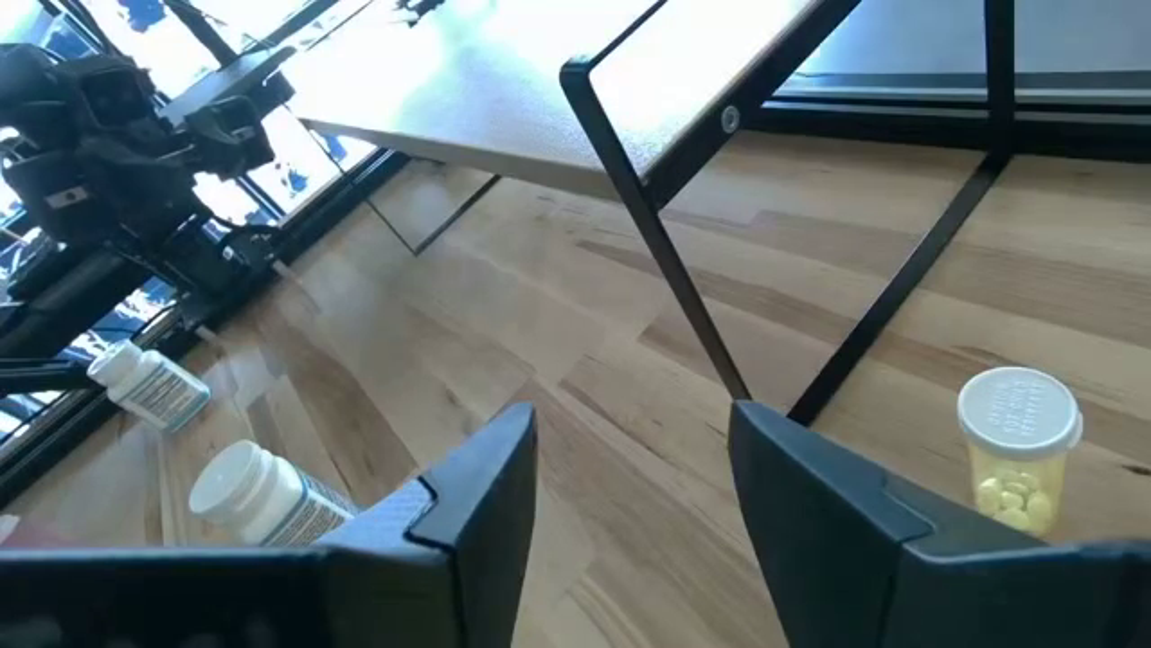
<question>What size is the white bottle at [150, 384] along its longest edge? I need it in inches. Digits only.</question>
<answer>3.6</answer>
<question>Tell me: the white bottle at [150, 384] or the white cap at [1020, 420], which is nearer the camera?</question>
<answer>white cap</answer>
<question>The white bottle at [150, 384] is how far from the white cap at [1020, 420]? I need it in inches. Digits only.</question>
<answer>23.6</answer>
